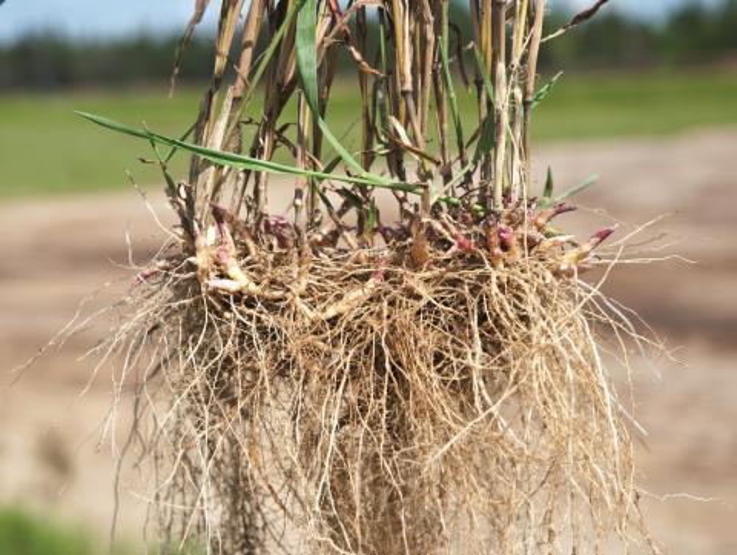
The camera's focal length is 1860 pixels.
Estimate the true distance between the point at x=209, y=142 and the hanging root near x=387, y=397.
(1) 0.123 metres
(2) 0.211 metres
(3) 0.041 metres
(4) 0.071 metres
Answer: 1
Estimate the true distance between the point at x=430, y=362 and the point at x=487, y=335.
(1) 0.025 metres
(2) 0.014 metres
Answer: 1
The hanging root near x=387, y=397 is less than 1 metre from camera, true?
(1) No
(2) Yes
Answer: 2
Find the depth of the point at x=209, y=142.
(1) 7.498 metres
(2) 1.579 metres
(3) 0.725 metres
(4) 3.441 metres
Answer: 3
